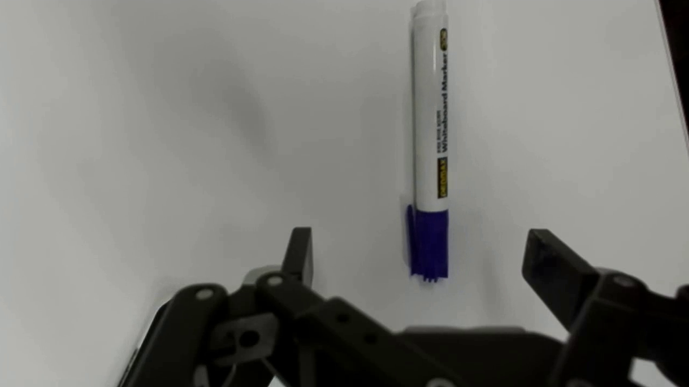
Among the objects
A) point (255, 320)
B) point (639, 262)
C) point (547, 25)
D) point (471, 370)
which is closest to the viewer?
point (471, 370)

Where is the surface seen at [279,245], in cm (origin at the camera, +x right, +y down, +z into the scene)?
(-3.4, 2.8, 21.0)

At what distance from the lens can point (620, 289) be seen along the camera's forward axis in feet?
0.363

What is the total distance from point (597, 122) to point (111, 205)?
0.249 meters

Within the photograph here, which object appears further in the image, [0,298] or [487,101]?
[0,298]

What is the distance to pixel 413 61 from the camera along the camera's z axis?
19.0 centimetres

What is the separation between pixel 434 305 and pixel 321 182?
9.2 centimetres

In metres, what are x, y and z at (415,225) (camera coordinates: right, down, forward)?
(0.036, 0.016, 0.202)

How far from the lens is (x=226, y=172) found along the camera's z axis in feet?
0.661

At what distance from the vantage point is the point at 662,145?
0.655 ft

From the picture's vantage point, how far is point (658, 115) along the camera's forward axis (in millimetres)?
196

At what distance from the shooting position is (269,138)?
19.8 centimetres

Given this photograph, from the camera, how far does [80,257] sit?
0.692 ft

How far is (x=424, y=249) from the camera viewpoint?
7.80 inches

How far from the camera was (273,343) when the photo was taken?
117mm

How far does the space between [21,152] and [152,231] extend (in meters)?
0.073

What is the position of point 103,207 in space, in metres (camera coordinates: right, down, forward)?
(-0.124, 0.007, 0.205)

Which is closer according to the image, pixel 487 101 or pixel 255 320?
pixel 255 320

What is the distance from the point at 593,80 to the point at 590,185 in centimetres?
5.2

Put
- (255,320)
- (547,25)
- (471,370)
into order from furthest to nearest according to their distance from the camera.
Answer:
(547,25)
(255,320)
(471,370)

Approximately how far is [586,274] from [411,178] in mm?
95

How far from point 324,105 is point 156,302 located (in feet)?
0.462

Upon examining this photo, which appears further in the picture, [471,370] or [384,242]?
[384,242]
